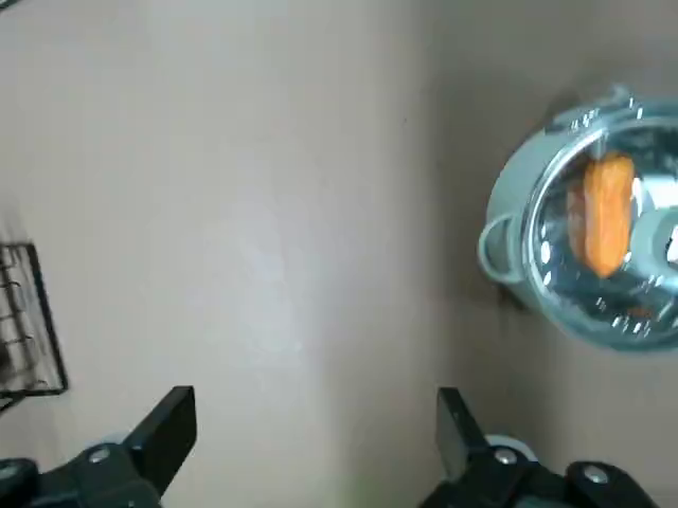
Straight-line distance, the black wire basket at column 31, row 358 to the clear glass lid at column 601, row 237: 78.8 centimeters.
